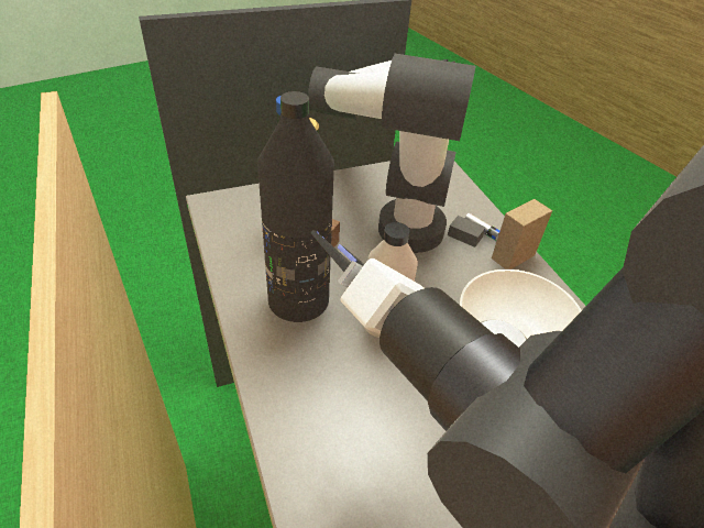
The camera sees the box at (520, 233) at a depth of 79.1 cm.
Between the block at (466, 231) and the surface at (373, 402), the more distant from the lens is the block at (466, 231).
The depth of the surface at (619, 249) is 237.1 cm.
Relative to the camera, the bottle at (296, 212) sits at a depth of 61.4 cm.
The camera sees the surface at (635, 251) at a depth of 26.6 cm.
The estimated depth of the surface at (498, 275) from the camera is 76.7 cm.
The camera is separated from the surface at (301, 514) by 56.1 cm.
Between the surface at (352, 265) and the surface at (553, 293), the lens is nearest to the surface at (352, 265).
